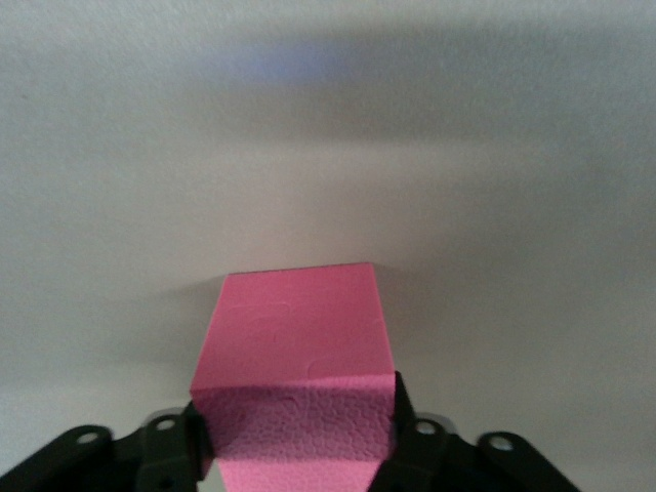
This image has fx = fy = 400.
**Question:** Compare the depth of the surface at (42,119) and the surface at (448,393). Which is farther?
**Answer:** The surface at (448,393).

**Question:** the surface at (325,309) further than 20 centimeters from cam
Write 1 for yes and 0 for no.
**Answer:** 0

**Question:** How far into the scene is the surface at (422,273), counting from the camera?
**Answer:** 16.6 centimeters.

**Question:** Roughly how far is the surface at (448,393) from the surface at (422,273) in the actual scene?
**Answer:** 7.7 centimeters.

